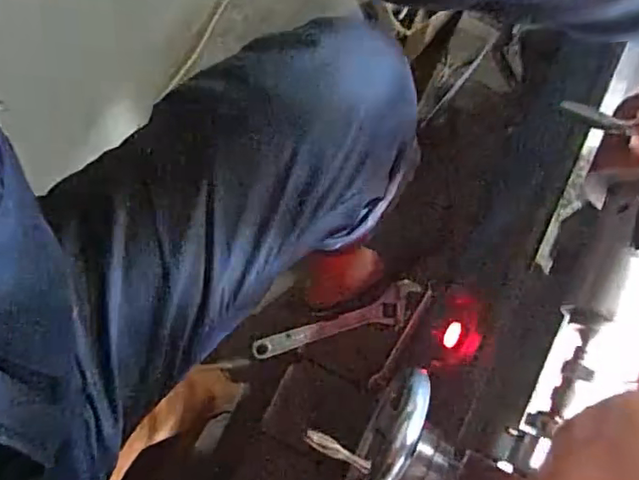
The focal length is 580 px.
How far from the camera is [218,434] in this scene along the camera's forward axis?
0.996m

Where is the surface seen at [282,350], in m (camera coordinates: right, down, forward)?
(-0.061, 0.182, 0.947)

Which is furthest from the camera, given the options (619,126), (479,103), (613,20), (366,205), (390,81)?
(479,103)

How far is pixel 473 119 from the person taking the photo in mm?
1069

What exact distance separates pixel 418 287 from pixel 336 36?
0.582 metres

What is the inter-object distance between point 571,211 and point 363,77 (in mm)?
265

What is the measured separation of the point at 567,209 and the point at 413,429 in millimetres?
272

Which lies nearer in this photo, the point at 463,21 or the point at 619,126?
the point at 619,126

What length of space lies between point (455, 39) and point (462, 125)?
168 mm

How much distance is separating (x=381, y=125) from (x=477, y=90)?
68.3 centimetres

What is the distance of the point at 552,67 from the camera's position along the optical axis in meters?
1.025

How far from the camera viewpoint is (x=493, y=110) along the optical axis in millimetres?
1056

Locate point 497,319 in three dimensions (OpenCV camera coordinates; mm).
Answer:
(281, 125, 907)

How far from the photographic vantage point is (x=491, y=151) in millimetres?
1047

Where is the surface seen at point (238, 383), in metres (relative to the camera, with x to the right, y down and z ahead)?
(-0.146, 0.259, 1.037)

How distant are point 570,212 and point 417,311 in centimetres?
41.4

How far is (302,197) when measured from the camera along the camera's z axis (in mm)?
470

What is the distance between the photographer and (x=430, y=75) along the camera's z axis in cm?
111.3

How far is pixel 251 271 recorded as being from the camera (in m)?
0.483

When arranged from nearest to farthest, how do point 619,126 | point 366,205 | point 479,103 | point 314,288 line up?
1. point 619,126
2. point 366,205
3. point 314,288
4. point 479,103

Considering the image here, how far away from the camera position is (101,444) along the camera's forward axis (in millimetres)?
434

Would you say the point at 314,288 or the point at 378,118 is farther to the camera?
the point at 314,288

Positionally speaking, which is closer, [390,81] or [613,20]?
[613,20]
